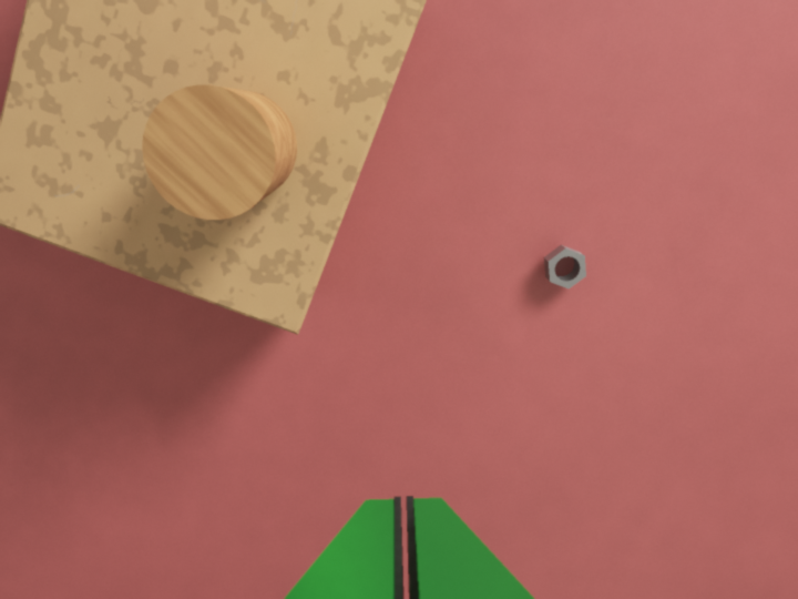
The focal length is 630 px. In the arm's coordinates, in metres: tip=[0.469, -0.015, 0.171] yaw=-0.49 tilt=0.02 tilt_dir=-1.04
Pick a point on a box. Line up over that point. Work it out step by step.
Box: at (159, 50)
Spot straight below the gripper: (393, 327)
Error right in the image ≈ -0.044 m
Error up in the image ≈ 0.070 m
Image right, in the arm's axes = (cos(yaw), sin(yaw)) = (cos(-0.49), sin(-0.49)) = (0.882, -0.471)
Image up, in the arm's axes = (-sin(yaw), cos(yaw)) = (0.471, 0.882)
Move = error right * image right + error up * image up = -0.044 * (0.882, -0.471) + 0.070 * (0.471, 0.882) = (-0.006, 0.082) m
Goal = tip + move = (0.469, -0.015) + (-0.006, 0.082) = (0.463, 0.067) m
Distance to move = sqrt((-0.006)^2 + 0.082^2) = 0.082 m
Lined up before moving (within 0.02 m)? 0.082 >= 0.02, so no
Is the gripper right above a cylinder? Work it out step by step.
Cylinder: at (217, 150)
Spot straight below the gripper: (393, 327)
Error right in the image ≈ -0.028 m
Error up in the image ≈ 0.052 m
Image right, in the arm's axes = (cos(yaw), sin(yaw)) = (cos(-0.49), sin(-0.49)) = (0.882, -0.471)
Image up, in the arm's axes = (-sin(yaw), cos(yaw)) = (0.471, 0.882)
Move = error right * image right + error up * image up = -0.028 * (0.882, -0.471) + 0.052 * (0.471, 0.882) = (0.000, 0.059) m
Goal = tip + move = (0.469, -0.015) + (0.000, 0.059) = (0.469, 0.044) m
Distance to move = sqrt(0.000^2 + 0.059^2) = 0.059 m
Lined up (within 0.02 m)? 0.059 >= 0.02, so no
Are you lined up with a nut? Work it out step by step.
Nut: at (575, 272)
Spot straight below the gripper: (393, 327)
Error right in the image ≈ 0.049 m
Error up in the image ≈ 0.015 m
Image right, in the arm's axes = (cos(yaw), sin(yaw)) = (cos(-0.49), sin(-0.49)) = (0.882, -0.471)
Image up, in the arm's axes = (-sin(yaw), cos(yaw)) = (0.471, 0.882)
Move = error right * image right + error up * image up = 0.049 * (0.882, -0.471) + 0.015 * (0.471, 0.882) = (0.050, -0.010) m
Goal = tip + move = (0.469, -0.015) + (0.050, -0.010) = (0.519, -0.025) m
Distance to move = sqrt(0.050^2 + (-0.010)^2) = 0.051 m
Lined up (within 0.02 m)? 0.051 >= 0.02, so no
